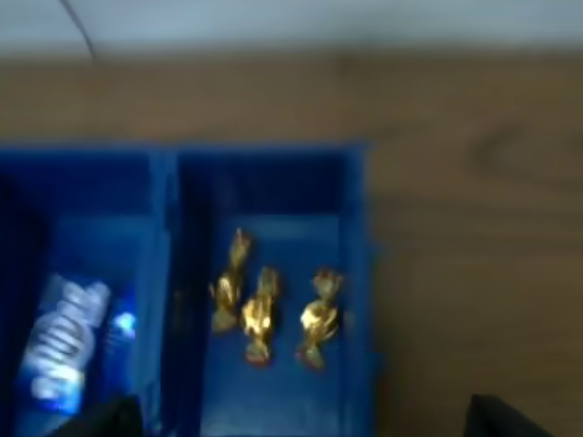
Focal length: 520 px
Between the blue packet at x=67, y=345 and the blue tray at x=358, y=345, what's closest to the camera? Tell me briefly.
Answer: The blue tray is closer.
Depth of point x=315, y=255 from the viewer in mm? Tell me briefly.
Answer: Roughly 325 mm.
Is the distance from the camera to point x=243, y=297 greater than the distance to point x=305, y=99? (Y/N)
Answer: N
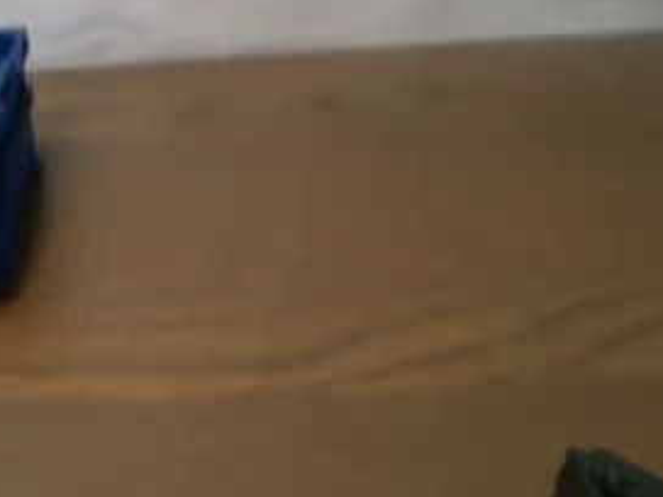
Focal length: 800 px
Between point x=549, y=166 and point x=249, y=459, what's closest to the camera? Tell me briefly.
Answer: Point x=249, y=459 is closer.
Depth of point x=471, y=352 from the viewer in mm? Tell me briefly.
Answer: Roughly 361 mm.
Is the distance from the camera to point x=656, y=369 greater than the distance to point x=639, y=157? (Y/N)
Answer: N
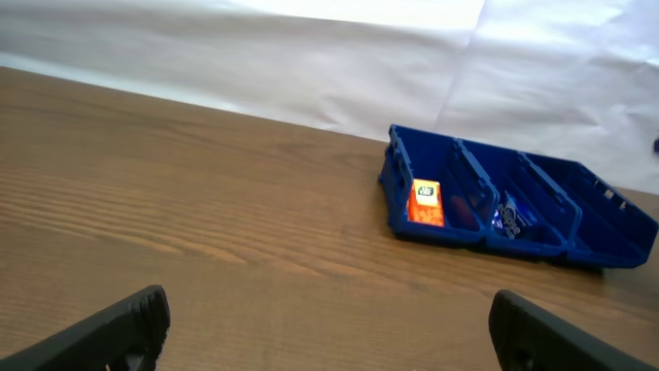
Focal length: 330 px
Between point x=37, y=81 and the tray at x=432, y=232, what's closest to the camera? Tell me briefly.
Answer: The tray at x=432, y=232 is closer.
Depth of point x=45, y=155 from the viewer in mm? Tell me briefly.
Answer: Roughly 400 mm.
Is the distance from the camera to point x=73, y=192 greater than the distance to point x=288, y=110? (Y/N)
Answer: N
